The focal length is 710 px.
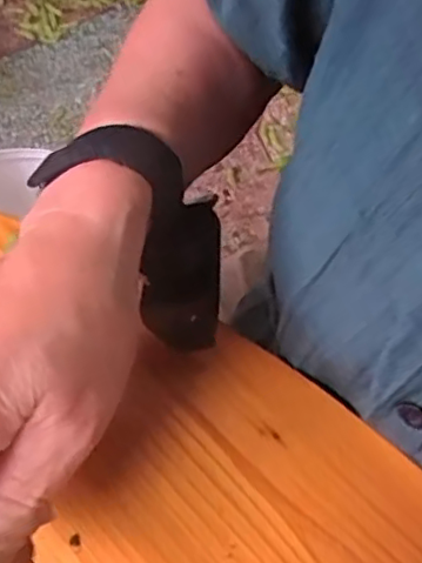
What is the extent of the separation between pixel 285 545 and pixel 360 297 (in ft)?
0.35

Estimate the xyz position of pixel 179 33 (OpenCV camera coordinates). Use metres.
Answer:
(-0.015, -0.120, 0.331)

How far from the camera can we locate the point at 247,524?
300mm

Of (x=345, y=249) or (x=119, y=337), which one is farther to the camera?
(x=345, y=249)

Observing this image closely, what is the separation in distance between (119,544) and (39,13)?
141.1cm

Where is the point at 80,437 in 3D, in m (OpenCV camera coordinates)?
(-0.041, 0.049, 0.226)

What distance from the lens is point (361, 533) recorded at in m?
0.30

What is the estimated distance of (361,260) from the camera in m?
0.27

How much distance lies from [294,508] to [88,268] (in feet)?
0.46

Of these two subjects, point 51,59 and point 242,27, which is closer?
point 242,27

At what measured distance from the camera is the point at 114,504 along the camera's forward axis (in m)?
0.29

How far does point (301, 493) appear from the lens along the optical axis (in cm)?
30.8

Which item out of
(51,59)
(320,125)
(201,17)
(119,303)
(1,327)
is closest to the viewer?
(1,327)

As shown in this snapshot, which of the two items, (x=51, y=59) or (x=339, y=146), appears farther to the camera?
(x=51, y=59)

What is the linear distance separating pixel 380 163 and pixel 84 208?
10.7 cm

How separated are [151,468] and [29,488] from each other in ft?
0.28

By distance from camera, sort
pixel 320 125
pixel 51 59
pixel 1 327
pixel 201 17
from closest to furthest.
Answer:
pixel 1 327, pixel 320 125, pixel 201 17, pixel 51 59

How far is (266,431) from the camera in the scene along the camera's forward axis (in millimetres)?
317

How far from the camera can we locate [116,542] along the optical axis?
0.29m

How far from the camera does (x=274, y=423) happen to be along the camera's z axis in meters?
0.32

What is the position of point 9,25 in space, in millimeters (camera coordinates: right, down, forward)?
(-434, -553, 1456)

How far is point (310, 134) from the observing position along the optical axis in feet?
0.99
